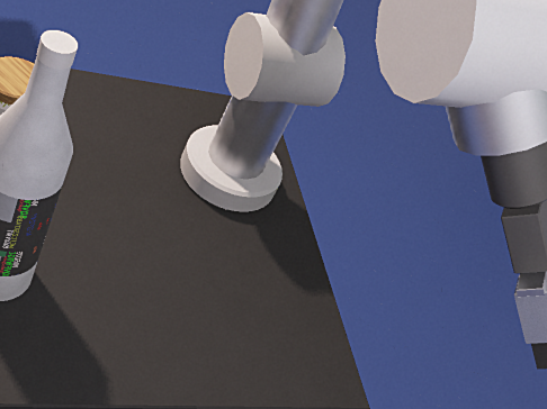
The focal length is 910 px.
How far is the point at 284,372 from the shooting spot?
0.991 m

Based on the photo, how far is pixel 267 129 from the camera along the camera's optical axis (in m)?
1.080

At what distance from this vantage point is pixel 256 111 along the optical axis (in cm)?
106.3

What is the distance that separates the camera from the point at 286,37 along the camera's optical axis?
3.281 feet

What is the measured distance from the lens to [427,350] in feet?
6.964

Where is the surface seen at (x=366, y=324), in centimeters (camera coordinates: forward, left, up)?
(210.6, -21.5, -27.8)

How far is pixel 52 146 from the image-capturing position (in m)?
0.795

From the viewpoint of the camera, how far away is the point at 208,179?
111.2cm

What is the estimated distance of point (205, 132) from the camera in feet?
3.841

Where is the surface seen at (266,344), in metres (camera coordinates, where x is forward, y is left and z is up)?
(1.009, 0.008, -0.155)

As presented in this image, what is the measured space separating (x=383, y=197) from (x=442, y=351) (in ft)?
1.648

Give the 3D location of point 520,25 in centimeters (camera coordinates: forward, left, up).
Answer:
(52.8, -14.5, 10.5)

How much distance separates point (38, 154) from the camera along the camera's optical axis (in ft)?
2.595
